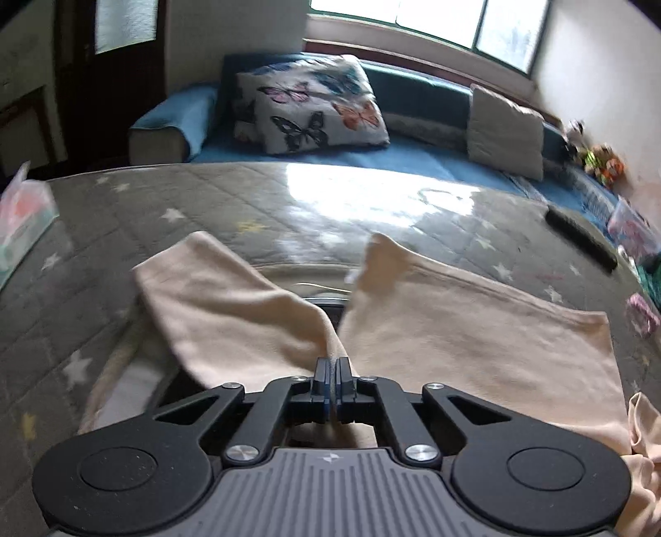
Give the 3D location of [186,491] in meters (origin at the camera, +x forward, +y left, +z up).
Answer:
(0.044, 0.028, -0.039)

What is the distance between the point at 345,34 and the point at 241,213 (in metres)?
2.225

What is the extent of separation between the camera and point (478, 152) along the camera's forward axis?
1509 millimetres

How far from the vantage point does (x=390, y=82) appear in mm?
1340

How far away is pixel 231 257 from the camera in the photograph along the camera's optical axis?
0.206m

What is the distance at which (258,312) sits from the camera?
0.617 ft

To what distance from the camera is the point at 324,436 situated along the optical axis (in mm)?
135

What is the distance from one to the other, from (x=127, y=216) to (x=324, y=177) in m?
0.216

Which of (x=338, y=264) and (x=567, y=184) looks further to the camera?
(x=567, y=184)

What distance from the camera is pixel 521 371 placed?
186 mm

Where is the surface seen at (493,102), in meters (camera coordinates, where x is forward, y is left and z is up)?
(1.360, -0.940, 1.095)

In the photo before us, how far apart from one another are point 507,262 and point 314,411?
0.267m

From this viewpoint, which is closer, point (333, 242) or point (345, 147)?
point (333, 242)

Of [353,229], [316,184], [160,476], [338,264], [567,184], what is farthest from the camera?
[567,184]

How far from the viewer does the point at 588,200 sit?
1458mm

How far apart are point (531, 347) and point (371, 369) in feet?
0.447

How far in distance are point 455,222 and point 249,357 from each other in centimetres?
25.6

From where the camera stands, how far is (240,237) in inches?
9.54

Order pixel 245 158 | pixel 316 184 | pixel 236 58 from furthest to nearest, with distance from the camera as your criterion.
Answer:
pixel 236 58
pixel 245 158
pixel 316 184

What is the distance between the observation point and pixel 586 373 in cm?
18.5

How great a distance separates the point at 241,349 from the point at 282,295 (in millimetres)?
43

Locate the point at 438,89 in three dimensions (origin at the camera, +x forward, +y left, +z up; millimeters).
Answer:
(1380, -598, 1123)

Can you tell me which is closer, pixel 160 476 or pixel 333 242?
pixel 160 476
